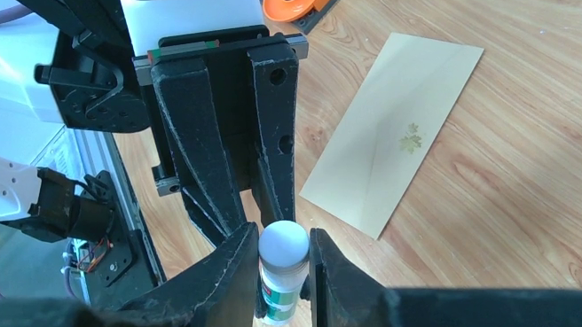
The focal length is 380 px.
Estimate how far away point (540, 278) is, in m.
0.301
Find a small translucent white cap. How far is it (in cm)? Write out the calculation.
Location: (282, 241)
Opposite edges: (284, 221), (284, 268)
Apparent size = 268 - 221 = 47 px
Actual size ≈ 1.7 cm
Depth = focal length × actual size / apparent size = 380 × 1.7 / 47 = 13.7 cm
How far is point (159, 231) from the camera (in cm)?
54.2
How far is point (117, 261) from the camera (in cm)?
55.2
